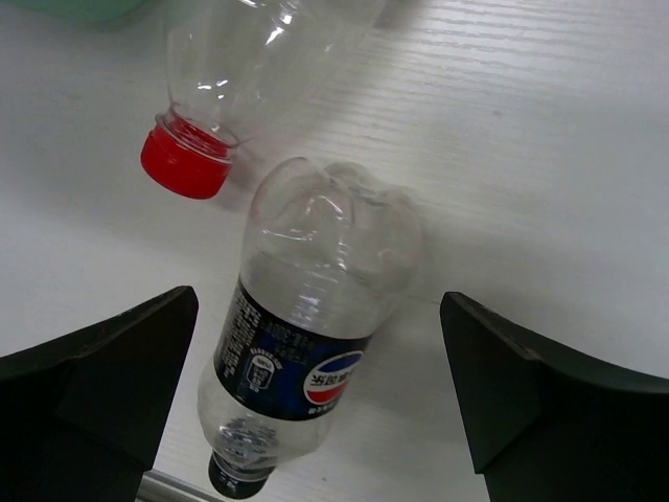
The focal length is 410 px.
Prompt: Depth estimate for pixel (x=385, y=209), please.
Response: Approx. 138mm.

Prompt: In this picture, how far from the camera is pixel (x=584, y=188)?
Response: Approx. 154mm.

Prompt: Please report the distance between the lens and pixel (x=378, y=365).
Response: Approx. 194mm.

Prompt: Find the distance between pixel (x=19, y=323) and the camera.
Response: Approx. 251mm.

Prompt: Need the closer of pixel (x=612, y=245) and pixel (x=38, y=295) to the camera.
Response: Pixel (x=612, y=245).

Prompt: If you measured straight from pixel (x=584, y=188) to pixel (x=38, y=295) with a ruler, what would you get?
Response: Approx. 290mm.

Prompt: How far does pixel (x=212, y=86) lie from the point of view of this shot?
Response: Approx. 142mm.

